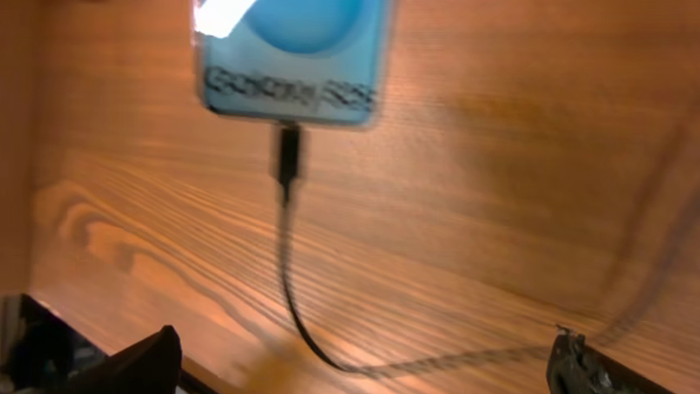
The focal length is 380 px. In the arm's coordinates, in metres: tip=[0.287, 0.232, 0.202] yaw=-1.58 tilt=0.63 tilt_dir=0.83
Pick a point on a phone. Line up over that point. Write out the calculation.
Phone: at (291, 52)
Where the gripper would land: (505, 253)
Offset right in the picture ≈ -0.049 m
Offset up in the picture ≈ 0.094 m
Picture right, in the arm's axes = (cos(yaw), sin(yaw)) = (cos(-1.58), sin(-1.58)) = (-0.009, -1.000)
Picture up, in the arm's axes = (-sin(yaw), cos(yaw)) = (1.000, -0.009)
Move = offset right × picture right + offset up × picture up = -0.049 × (-0.009, -1.000) + 0.094 × (1.000, -0.009) = (0.094, 0.048) m
New position = tip + move = (0.287, 0.232) + (0.094, 0.048) = (0.381, 0.280) m
Distance to move = √(0.094² + 0.048²) = 0.106 m
Lined up to begin with (within 0.02 m)? 0.106 ≥ 0.02, so no
